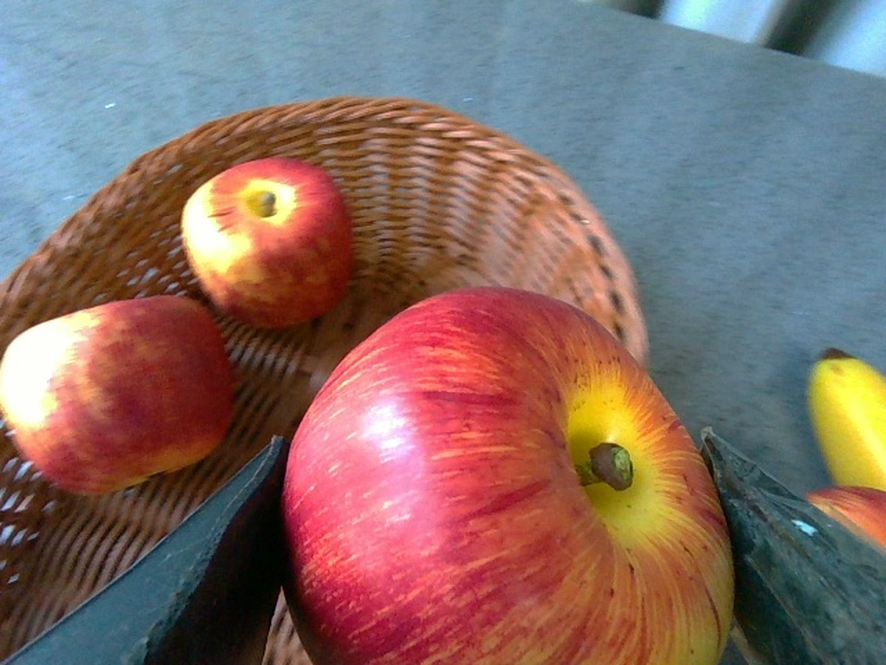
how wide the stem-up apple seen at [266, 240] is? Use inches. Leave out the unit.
2.7
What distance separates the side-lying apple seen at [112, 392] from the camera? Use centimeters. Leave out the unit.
17.1
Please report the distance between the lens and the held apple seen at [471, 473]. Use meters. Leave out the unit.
0.069
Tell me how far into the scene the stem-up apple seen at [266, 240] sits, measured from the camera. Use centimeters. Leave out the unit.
21.4
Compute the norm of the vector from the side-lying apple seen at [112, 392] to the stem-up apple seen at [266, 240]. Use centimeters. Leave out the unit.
7.8
